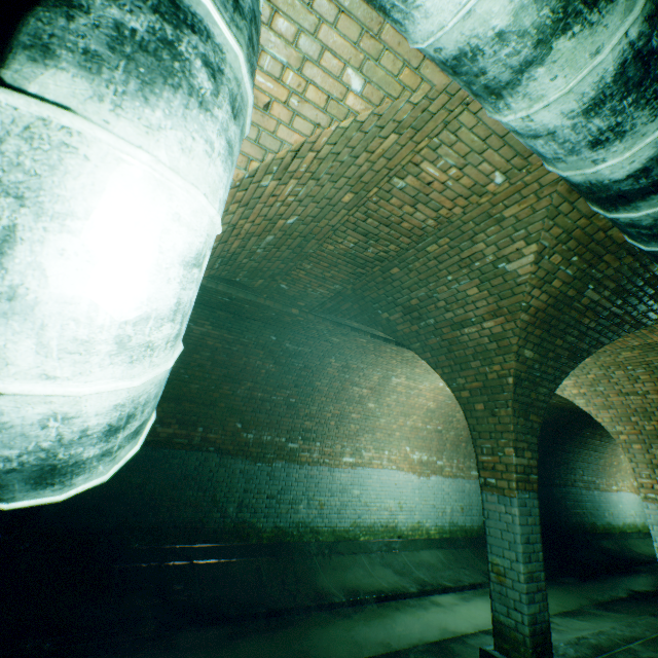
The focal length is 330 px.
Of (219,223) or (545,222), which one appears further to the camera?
(545,222)

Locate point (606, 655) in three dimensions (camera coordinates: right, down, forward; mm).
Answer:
(3589, 4228, 4262)

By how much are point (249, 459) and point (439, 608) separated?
4.74m

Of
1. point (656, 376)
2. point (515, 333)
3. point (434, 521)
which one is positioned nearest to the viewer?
point (515, 333)

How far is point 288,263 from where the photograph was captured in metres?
4.34

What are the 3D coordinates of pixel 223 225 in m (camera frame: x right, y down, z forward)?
(-0.90, -0.89, 2.82)

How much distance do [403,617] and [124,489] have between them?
18.0 ft

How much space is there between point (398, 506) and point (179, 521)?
218 inches

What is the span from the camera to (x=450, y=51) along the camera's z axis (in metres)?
1.21

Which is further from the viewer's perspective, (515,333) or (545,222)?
(515,333)

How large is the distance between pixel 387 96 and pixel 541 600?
16.9 feet

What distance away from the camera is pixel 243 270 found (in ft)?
14.0

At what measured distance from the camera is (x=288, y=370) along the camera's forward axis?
7480 mm

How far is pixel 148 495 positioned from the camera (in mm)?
6109

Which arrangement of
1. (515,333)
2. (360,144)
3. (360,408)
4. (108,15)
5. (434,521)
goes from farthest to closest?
(434,521)
(360,408)
(515,333)
(360,144)
(108,15)

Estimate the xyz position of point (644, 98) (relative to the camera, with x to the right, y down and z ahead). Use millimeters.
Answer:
(1220, -893, 1273)

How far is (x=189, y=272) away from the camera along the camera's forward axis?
2.92 feet

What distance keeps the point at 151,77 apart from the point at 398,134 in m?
2.17

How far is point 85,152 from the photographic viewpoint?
0.64m

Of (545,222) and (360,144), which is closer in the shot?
(360,144)

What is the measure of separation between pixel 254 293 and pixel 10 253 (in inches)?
188

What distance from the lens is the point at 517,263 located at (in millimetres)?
3412

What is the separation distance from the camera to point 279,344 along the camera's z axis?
6980 mm
